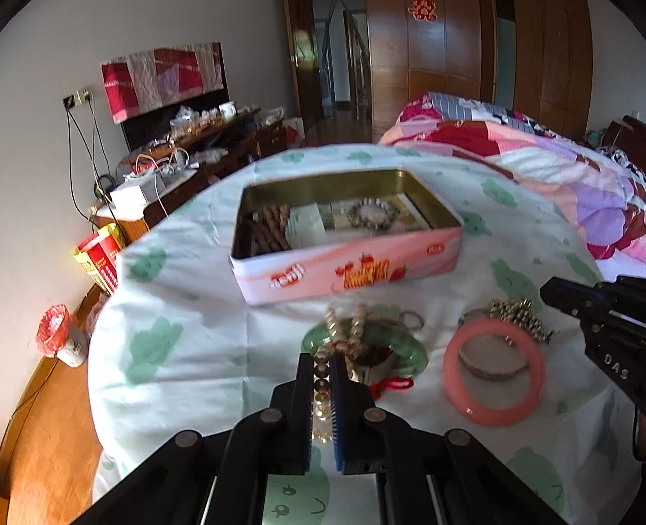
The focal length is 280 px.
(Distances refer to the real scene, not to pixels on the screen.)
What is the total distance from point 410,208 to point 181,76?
1641 millimetres

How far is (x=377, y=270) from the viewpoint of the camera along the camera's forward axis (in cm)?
22.2

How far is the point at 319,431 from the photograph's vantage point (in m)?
0.114

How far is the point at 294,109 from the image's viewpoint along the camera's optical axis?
2.873 m

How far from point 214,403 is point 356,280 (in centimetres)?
14.3

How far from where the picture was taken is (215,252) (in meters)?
0.282

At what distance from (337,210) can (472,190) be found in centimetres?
21.5

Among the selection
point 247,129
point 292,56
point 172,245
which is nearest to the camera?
point 172,245

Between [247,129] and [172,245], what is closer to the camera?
[172,245]

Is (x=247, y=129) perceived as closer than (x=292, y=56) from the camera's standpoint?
Yes

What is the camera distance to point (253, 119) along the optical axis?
1646 mm

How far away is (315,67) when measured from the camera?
313.8cm

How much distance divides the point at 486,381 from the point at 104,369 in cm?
30.4

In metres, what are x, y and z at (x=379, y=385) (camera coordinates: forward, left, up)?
(0.155, -0.035, -0.075)

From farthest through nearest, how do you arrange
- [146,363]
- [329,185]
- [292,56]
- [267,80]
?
[292,56] → [267,80] → [329,185] → [146,363]

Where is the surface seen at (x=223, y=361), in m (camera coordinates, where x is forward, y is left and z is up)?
(0.173, 0.069, -0.068)

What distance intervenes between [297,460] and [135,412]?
0.158 m

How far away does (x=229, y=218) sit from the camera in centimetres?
33.6

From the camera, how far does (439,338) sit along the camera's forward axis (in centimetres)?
18.6

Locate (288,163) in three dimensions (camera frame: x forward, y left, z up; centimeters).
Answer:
(45.6, 6.0, 17.4)

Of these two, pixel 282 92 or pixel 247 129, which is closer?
pixel 247 129

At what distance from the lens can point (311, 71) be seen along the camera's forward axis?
303.4cm

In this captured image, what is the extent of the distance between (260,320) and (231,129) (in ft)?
5.676
